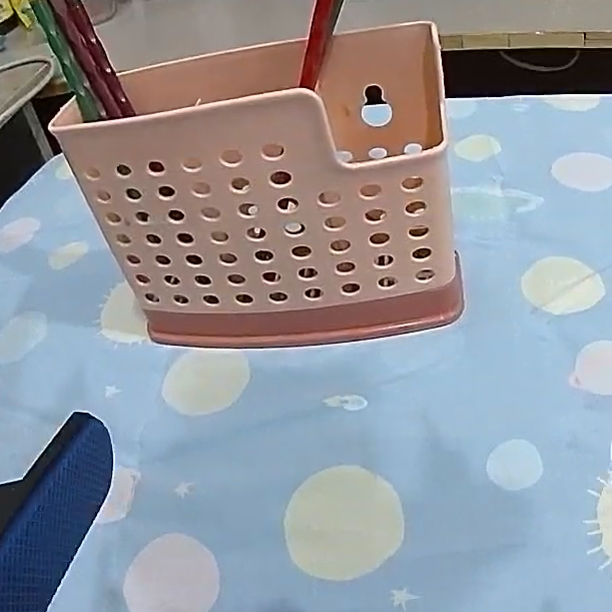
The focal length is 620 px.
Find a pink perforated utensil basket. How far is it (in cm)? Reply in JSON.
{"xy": [256, 212], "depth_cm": 28.6}
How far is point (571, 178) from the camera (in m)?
0.411
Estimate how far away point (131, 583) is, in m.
0.239
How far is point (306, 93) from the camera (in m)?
0.246
